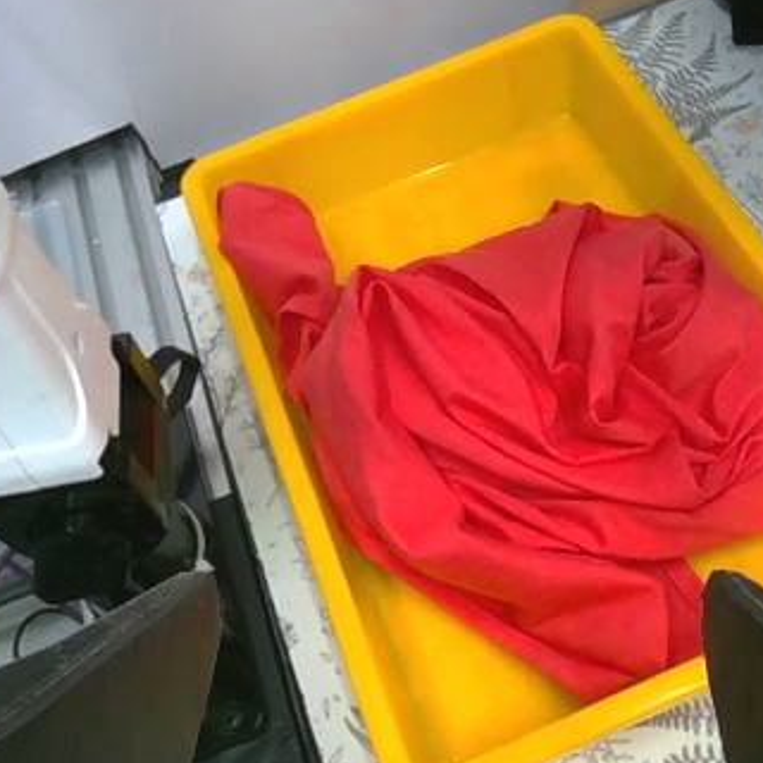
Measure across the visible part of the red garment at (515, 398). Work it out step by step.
Actual span ≈ 20.2 cm
Endpoints: (325, 481), (752, 296)
Span in pixels = √((752 − 325)² + (481 − 296)²) = 465 px
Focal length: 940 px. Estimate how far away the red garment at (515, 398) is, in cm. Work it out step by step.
Depth = focal length × actual span / span in pixels = 940 × 20.2 / 465 = 40.8 cm
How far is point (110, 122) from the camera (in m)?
0.613
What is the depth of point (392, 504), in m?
0.391
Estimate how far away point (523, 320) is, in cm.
40.2
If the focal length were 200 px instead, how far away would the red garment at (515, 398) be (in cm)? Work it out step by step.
Depth = focal length × actual span / span in pixels = 200 × 20.2 / 465 = 8.7 cm
